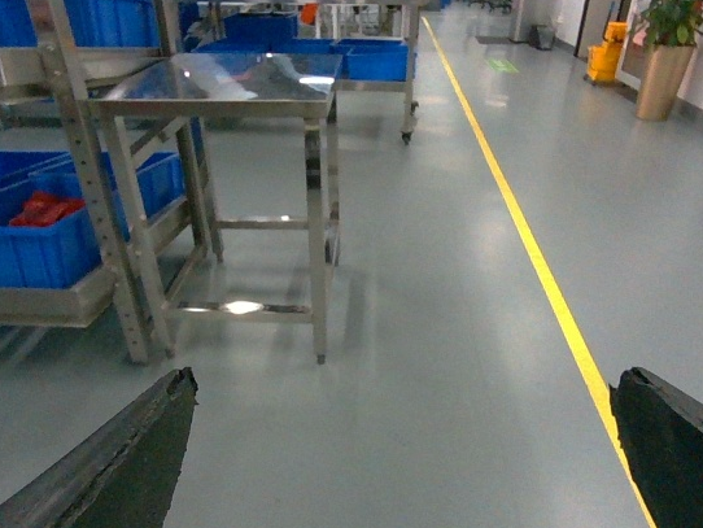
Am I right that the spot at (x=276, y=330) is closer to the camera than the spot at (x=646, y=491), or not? No.
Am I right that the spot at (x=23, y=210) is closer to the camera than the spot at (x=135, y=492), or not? No.
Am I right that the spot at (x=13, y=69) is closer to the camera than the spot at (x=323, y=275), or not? Yes.
